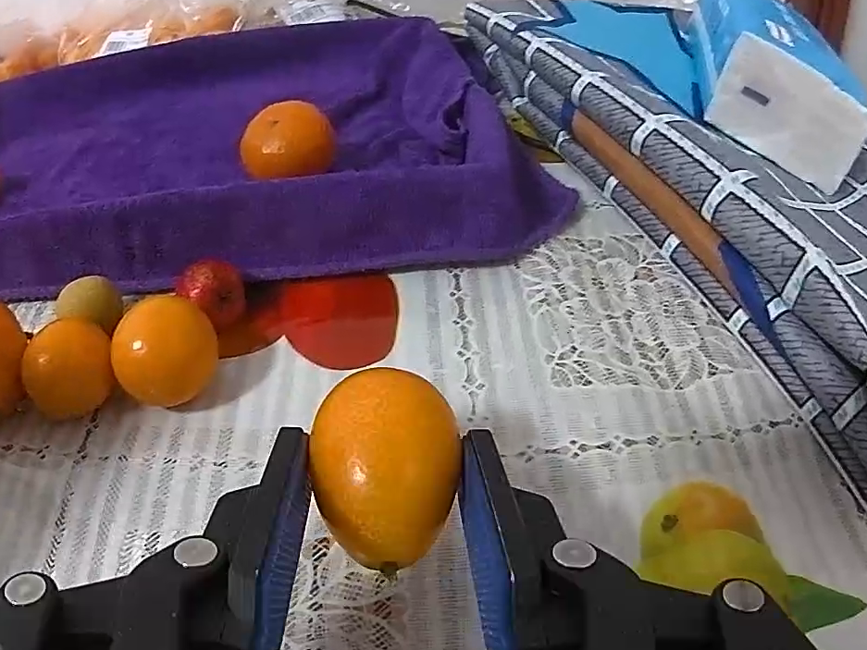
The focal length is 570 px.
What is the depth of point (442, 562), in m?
0.131
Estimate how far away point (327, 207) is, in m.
0.195
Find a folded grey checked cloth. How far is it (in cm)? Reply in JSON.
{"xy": [837, 246], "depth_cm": 17.9}
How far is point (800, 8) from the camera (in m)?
0.411
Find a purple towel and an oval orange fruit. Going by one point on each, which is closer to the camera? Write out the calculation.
Purple towel: at (190, 218), depth ~ 19.4 cm
Oval orange fruit: at (384, 470), depth ~ 9.7 cm
Comparison: 9.7 < 19.4
Closer: oval orange fruit
